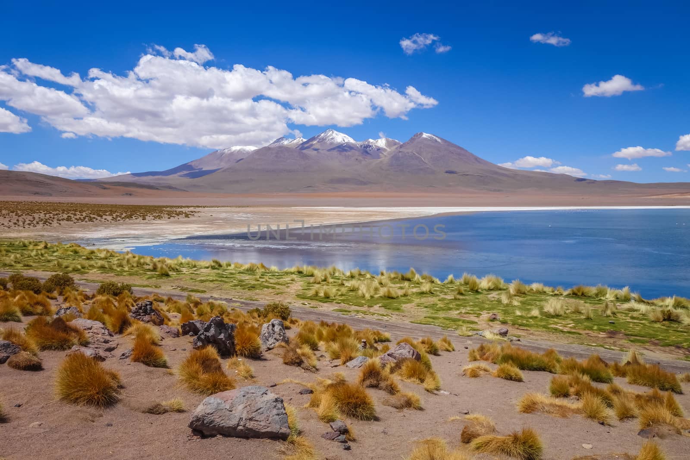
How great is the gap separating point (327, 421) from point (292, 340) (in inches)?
136

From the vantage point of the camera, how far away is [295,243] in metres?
32.2

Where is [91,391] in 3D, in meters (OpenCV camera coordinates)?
(-2.65, 1.69, 4.70)

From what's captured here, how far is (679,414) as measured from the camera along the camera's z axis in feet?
19.4

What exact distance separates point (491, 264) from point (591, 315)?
1219 centimetres

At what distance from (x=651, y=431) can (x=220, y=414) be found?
4.96m

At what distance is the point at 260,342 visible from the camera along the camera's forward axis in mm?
7848

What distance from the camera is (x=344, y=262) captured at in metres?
24.2

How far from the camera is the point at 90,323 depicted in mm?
7496

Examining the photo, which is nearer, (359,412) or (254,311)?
(359,412)

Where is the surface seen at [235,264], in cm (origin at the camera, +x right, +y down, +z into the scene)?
(-507, 158, 2081)

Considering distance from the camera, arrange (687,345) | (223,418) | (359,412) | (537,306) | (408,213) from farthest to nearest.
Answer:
(408,213), (537,306), (687,345), (359,412), (223,418)

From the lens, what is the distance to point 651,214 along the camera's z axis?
71562mm

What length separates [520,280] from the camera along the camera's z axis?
790 inches

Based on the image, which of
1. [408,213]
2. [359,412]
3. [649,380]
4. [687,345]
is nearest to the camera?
[359,412]

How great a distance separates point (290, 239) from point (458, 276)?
16884 mm

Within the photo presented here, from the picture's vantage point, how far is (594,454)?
4.72 meters

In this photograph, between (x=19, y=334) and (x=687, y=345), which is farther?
(x=687, y=345)

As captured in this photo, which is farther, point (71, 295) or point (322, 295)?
point (322, 295)

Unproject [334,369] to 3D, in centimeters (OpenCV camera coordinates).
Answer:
(-17, 233, 750)

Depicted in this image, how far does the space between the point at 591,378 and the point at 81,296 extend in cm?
1119

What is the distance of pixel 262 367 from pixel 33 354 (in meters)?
3.10

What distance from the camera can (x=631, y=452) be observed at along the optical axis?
15.7 feet
